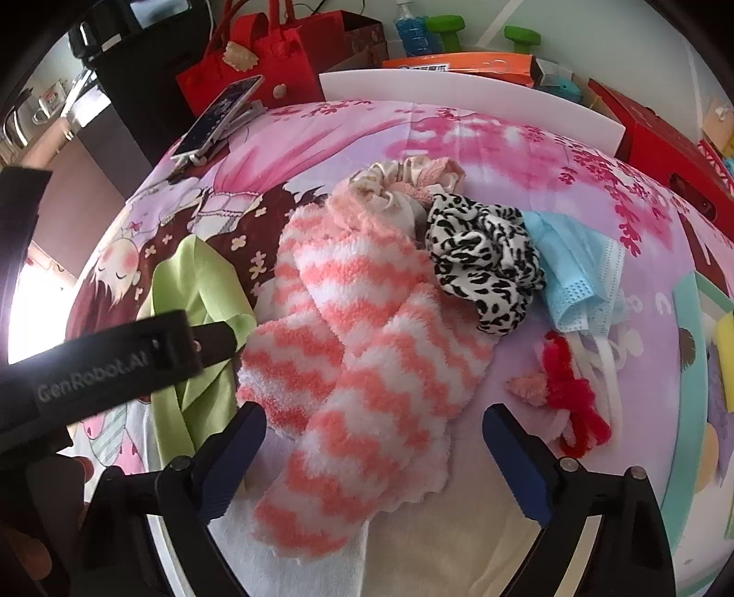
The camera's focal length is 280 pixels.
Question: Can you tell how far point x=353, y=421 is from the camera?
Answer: 88 mm.

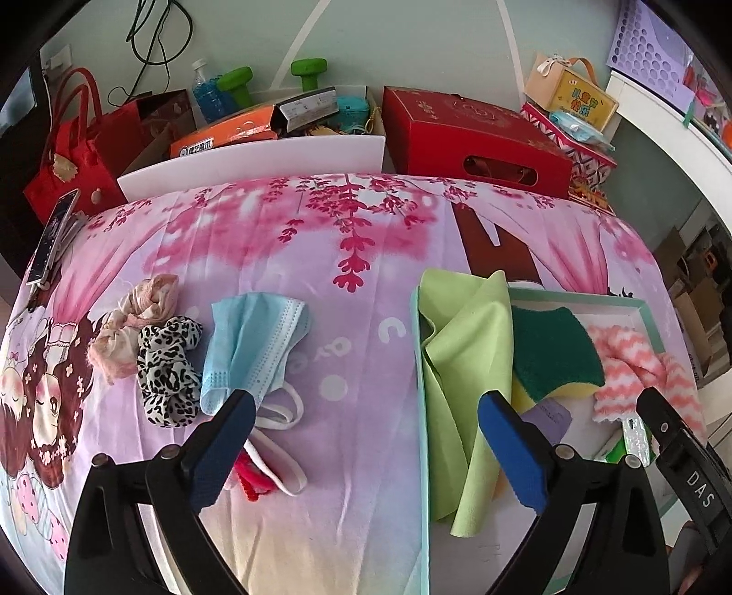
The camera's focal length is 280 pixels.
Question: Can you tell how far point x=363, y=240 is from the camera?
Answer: 252 mm.

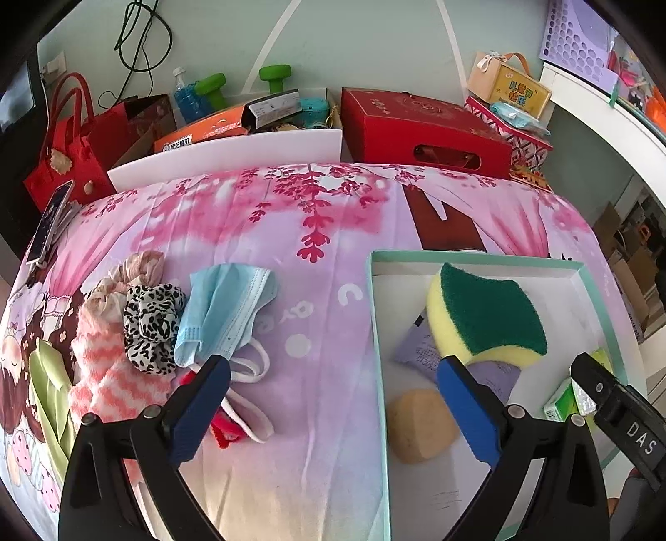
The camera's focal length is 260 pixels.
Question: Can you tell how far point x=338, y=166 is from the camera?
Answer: 322 mm.

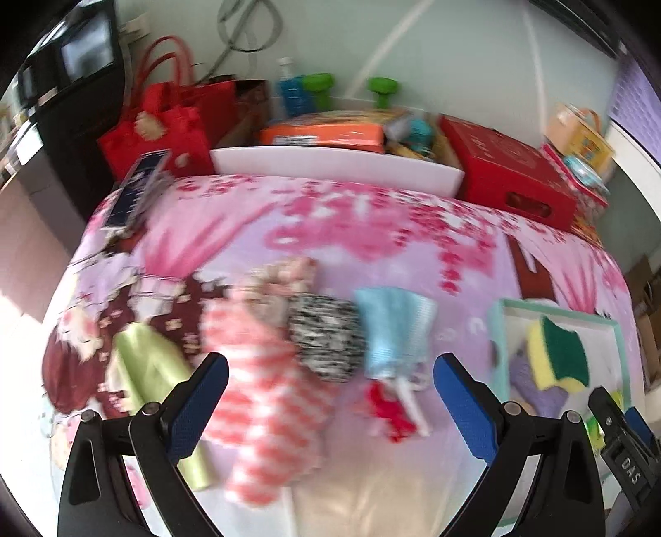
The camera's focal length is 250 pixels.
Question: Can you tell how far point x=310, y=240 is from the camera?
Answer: 290 mm.

